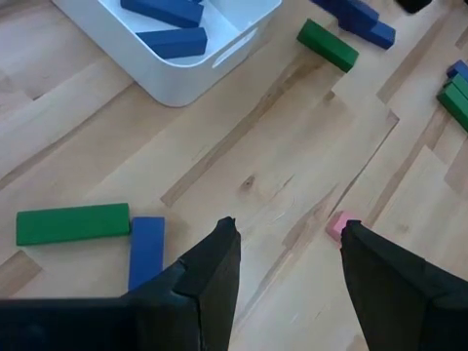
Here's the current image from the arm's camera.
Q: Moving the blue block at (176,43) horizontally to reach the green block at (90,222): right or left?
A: left
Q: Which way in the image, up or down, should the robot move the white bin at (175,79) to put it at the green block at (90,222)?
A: down
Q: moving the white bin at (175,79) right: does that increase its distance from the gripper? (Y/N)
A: N
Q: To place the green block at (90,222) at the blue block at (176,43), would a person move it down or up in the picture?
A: up
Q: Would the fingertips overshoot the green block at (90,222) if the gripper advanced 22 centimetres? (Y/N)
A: Y
